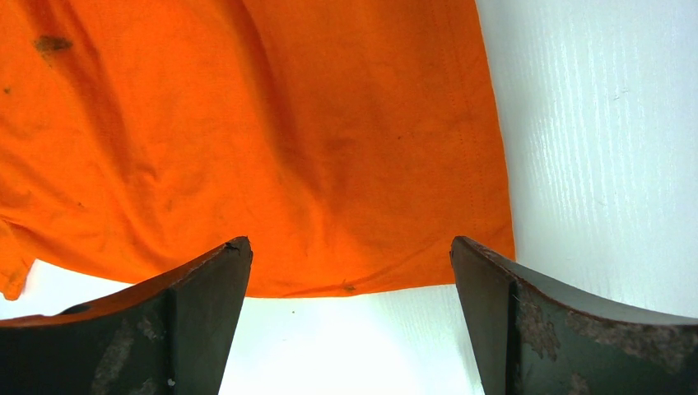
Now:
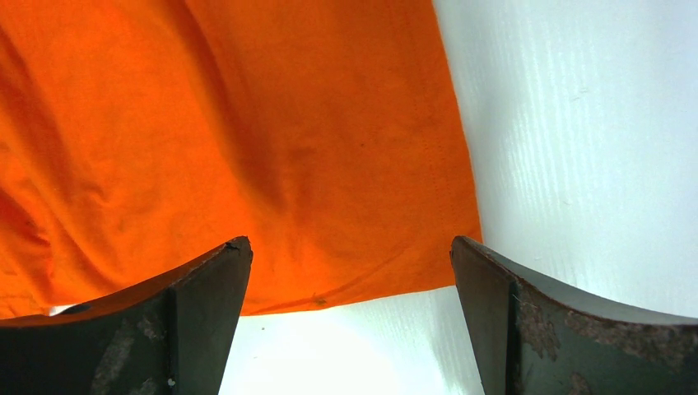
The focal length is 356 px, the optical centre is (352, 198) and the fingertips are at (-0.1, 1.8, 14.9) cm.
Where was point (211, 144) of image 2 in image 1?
[256, 132]
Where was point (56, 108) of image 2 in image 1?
[121, 95]
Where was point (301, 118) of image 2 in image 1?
[342, 110]
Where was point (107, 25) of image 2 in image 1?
[171, 20]
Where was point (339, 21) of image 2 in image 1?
[384, 18]
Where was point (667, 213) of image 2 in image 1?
out of view
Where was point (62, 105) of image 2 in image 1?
[126, 92]
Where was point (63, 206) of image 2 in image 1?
[121, 184]
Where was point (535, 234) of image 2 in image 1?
[567, 233]
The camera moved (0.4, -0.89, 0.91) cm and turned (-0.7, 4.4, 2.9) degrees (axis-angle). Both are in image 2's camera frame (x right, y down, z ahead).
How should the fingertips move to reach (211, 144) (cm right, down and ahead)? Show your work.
Match in image 1: (256, 132)
Lens distortion: small
With the camera's turn undone = (256, 132) rotated by (0.7, -4.4, -2.9) degrees = (222, 132)
Shift in y = 132 - 144 = -12 px
Pixels from centre = 132 - 198 = -66 px
Depth = (focal length * move down - pixels from centre * move ahead) / shift = (356 * (-0.89) - (-66) * 0.91) / (-12) = (-316.84 - (-60.06)) / (-12) = -256.78 / (-12) = 21.4 cm
Right of the camera = (x - centre x) * depth / focal length = (211 - 352) * 21.4 / 356 = -8.5 cm
Down from the camera = (y - centre y) * depth / focal length = (144 - 198) * 21.4 / 356 = -3.2 cm
Offset = (right, down, depth) - fingertips = (-8.5, -3.2, 21.4) - (-0.1, 1.8, 14.9) = (-8.4, -5.0, 6.5) cm
Between the fingers? no
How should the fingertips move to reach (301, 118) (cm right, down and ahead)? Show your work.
Match in image 1: (342, 110)
Lens distortion: small, but there's too little parallax to triangulate reliably
Estimated depth: about 19.8 cm
Right of the camera = (x - centre x) * depth / focal length = (301 - 352) * 19.8 / 356 = -2.8 cm
Down from the camera = (y - centre y) * depth / focal length = (118 - 198) * 19.8 / 356 = -4.4 cm
Offset = (right, down, depth) - fingertips = (-2.8, -4.4, 19.8) - (-0.1, 1.8, 14.9) = (-2.7, -6.2, 4.9) cm
Between the fingers? no
